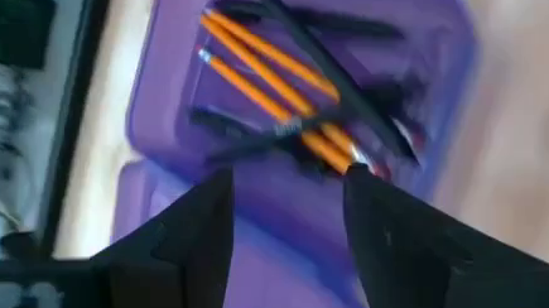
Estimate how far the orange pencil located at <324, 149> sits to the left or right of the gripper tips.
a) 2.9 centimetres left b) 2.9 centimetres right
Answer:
b
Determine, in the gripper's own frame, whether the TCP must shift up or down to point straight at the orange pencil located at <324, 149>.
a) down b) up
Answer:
a
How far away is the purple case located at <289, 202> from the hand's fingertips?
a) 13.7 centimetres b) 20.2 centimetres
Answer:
a
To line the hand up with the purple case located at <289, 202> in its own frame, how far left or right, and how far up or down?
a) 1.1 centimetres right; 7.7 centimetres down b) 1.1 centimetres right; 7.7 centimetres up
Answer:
a
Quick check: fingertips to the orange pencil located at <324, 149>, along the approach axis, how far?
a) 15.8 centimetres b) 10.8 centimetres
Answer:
b
